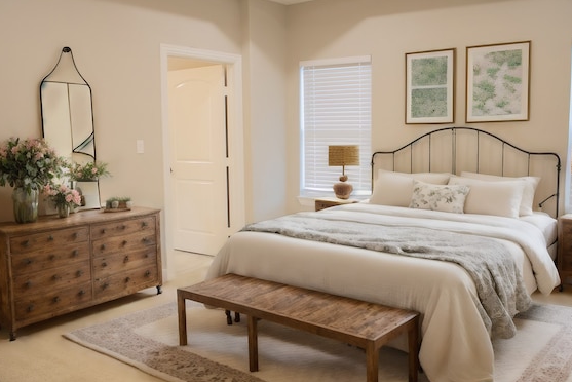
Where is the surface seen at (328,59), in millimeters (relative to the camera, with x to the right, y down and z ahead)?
(450, -1410, 5907)

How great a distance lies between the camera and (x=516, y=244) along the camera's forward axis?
359cm

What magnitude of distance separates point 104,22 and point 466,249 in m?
3.31

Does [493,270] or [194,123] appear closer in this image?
[493,270]

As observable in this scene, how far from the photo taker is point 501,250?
133 inches

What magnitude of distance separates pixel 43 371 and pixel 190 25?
11.0ft

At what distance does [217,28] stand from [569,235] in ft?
12.2

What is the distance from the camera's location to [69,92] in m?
4.23

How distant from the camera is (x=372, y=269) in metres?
3.12

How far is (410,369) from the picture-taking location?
2.87 m

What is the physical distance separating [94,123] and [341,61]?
2.66 m

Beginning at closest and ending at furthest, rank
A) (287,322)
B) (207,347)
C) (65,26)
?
1. (287,322)
2. (207,347)
3. (65,26)

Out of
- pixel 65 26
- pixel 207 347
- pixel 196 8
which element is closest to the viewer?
pixel 207 347

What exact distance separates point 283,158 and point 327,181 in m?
0.57

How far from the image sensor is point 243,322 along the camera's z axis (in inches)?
152

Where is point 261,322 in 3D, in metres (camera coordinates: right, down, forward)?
(-0.17, 0.93, 3.86)

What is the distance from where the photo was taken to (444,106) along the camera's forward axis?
5194 mm

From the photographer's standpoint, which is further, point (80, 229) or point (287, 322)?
point (80, 229)

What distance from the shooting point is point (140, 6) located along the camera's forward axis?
4746 millimetres

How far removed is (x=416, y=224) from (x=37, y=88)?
9.70ft

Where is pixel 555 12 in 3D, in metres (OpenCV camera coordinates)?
(2.23, -1.48, 4.60)

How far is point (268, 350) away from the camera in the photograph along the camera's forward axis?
336 centimetres

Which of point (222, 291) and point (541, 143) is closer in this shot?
point (222, 291)
